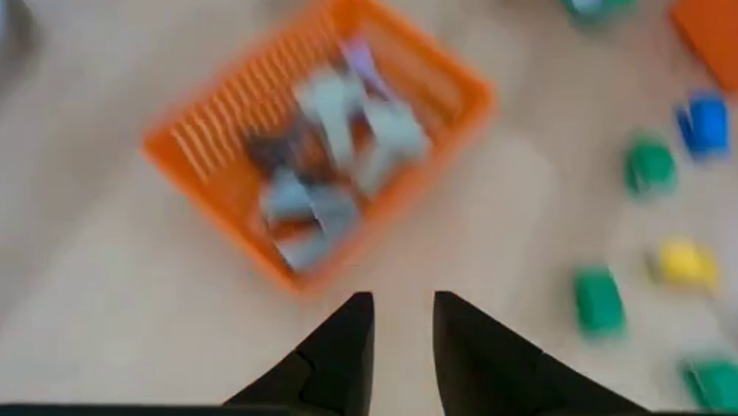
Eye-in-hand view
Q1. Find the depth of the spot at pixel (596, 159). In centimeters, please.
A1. 32.2

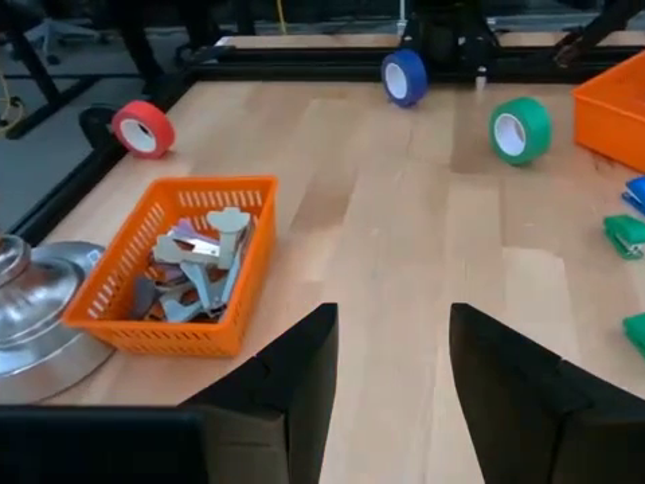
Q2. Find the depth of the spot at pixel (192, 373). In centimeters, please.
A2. 31.0

